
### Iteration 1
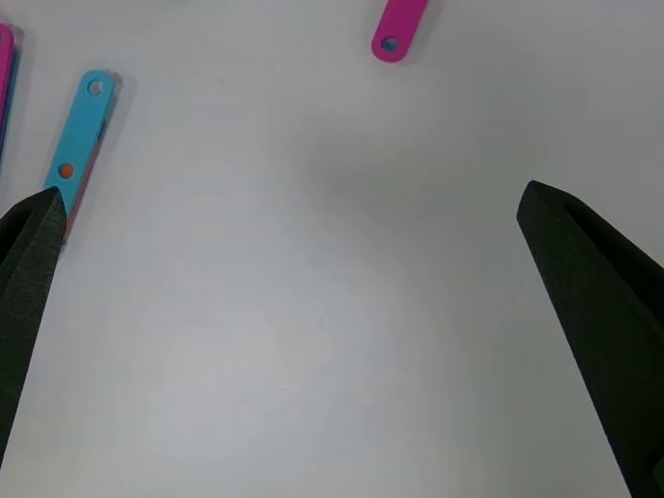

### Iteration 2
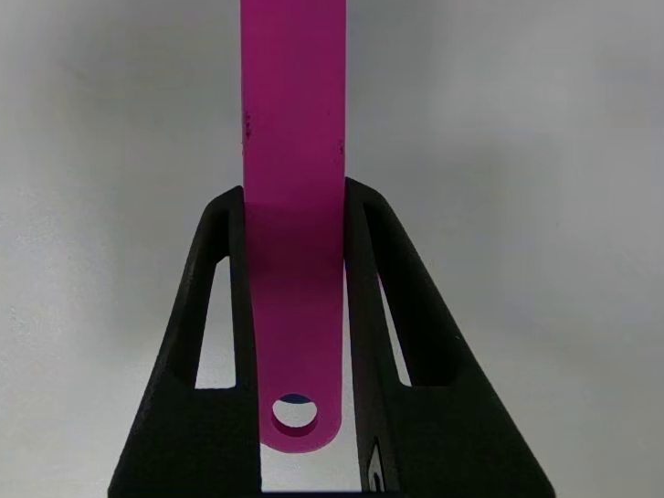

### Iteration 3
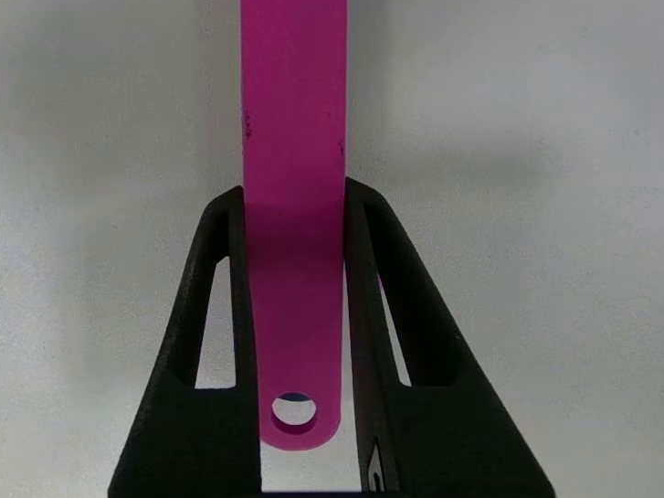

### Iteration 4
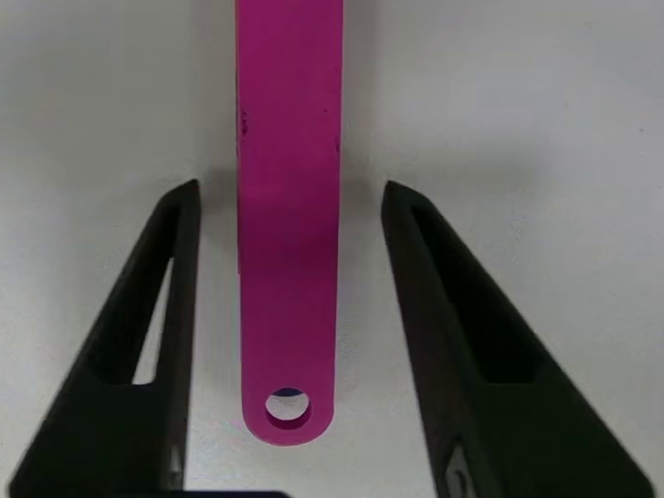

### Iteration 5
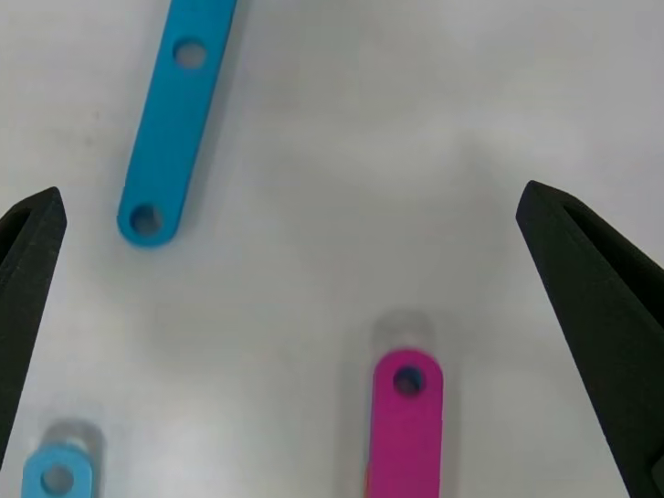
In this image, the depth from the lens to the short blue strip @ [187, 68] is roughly 166 mm.
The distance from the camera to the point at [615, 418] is 102 mm.
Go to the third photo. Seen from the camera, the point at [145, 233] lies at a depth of 122 mm.
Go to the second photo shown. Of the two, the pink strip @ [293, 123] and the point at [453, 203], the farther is the point at [453, 203].
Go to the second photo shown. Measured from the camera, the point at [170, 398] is 81 mm away.
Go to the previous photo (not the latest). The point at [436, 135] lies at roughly 124 mm from the camera.
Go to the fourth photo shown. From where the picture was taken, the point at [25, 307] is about 118 mm away.
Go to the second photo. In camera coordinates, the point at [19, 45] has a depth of 130 mm.
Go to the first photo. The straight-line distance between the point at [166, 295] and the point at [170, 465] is 95 mm.
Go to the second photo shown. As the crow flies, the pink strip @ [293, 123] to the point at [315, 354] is 49 mm.
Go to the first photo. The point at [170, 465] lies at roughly 328 mm from the camera.
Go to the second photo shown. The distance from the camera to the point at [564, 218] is 159 mm.
